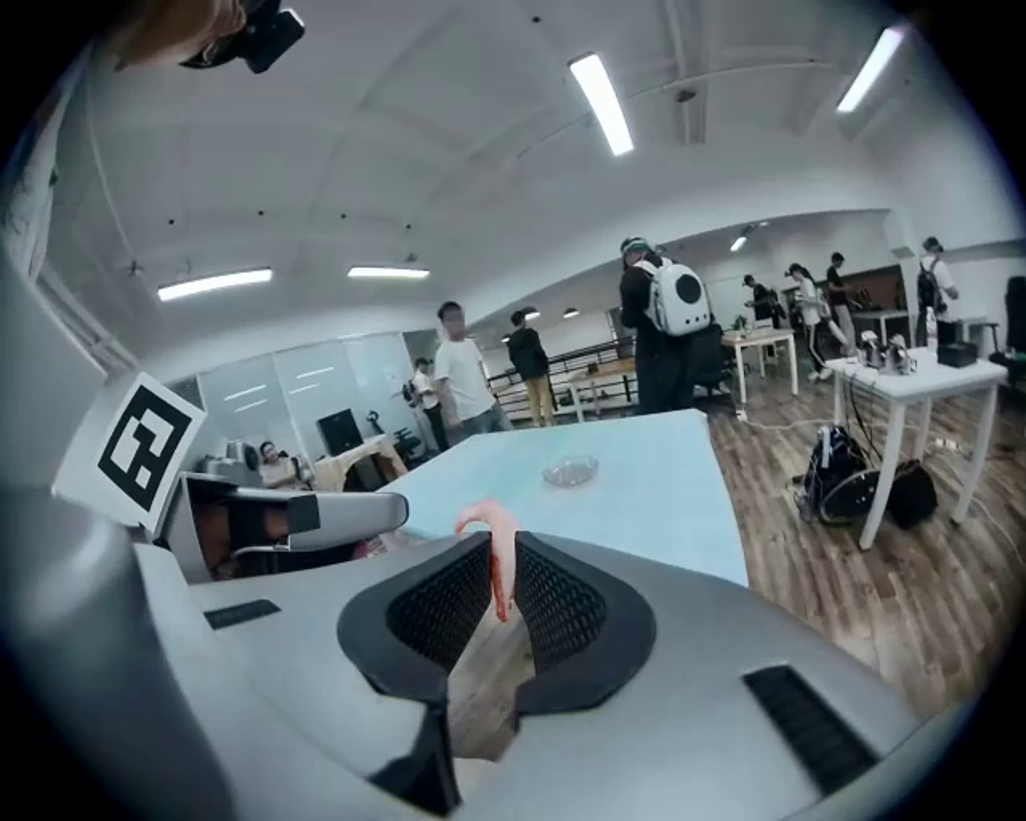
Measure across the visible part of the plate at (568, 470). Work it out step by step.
True span ≈ 15.9 cm
Edge pixels: (542, 472), (597, 472)
Apparent span = 597 - 542 = 55 px
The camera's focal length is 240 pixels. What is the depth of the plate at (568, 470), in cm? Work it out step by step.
Depth = focal length * true span / apparent span = 240 * 15.9 / 55 = 69.4 cm
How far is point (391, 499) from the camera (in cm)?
13.7
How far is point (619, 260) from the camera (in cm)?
289.8
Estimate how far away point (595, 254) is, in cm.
294.4
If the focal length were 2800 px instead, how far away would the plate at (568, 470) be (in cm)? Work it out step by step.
Depth = focal length * true span / apparent span = 2800 * 15.9 / 55 = 809.5 cm
